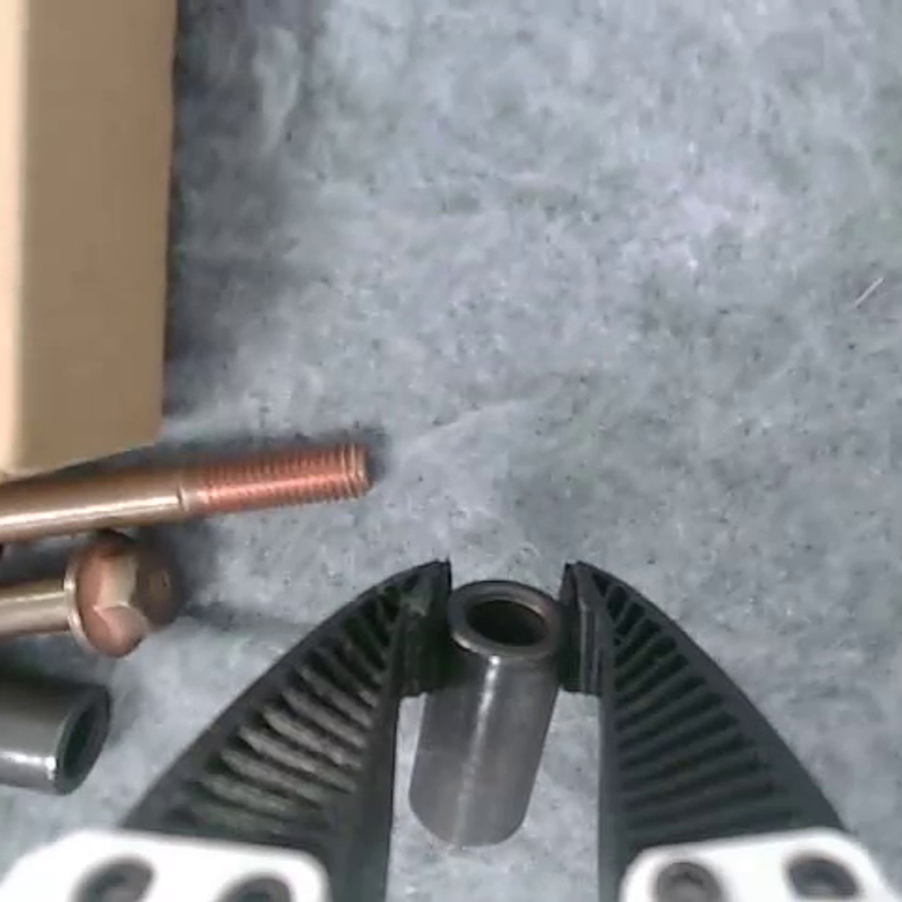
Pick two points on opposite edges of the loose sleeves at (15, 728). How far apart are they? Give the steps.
Physical span ≈ 1.7 cm
Edges: (6, 785), (25, 676)
Apparent span = sqrt((25 - 6)^2 + (785 - 676)^2) = 111 px
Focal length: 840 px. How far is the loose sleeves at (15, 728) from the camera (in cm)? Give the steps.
Depth = focal length * physical span / apparent span = 840 * 1.7 / 111 = 12.9 cm
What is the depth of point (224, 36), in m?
0.141
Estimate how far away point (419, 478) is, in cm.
14.7
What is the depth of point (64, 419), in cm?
11.0
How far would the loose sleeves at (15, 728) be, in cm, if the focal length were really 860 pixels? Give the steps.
Depth = focal length * physical span / apparent span = 860 * 1.7 / 111 = 13.2 cm
